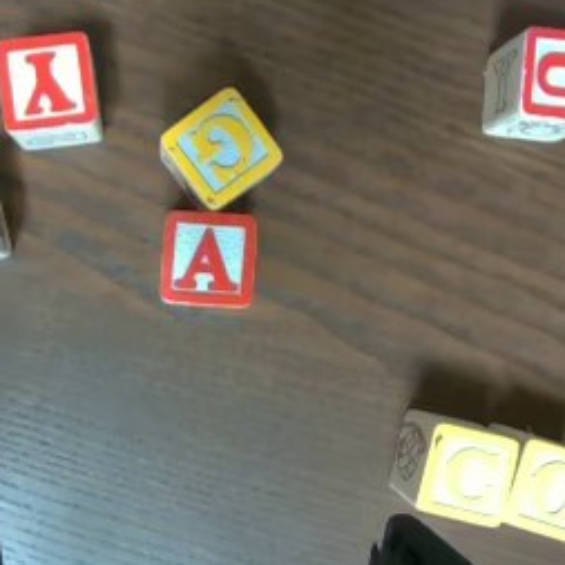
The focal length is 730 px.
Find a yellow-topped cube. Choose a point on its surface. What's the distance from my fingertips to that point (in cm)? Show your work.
Where the fingertips would meet: pixel (176, 557), depth ≈ 9.5 cm
Yellow-topped cube: pixel (219, 152), depth ≈ 23.6 cm
Forward = object depth - fingertip depth = 23.6 - 9.5 = 14.1 cm
Right of the fingertips ≈ 1.3 cm
Down from the fingertips ≈ -8.1 cm
Distance = sqrt(forward^2 + right^2 + down^2) = sqrt(14.1^2 + 1.3^2 + (-8.1)^2) = 16.3 cm
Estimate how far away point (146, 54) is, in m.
0.264
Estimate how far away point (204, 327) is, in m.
0.266
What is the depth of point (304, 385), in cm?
26.7
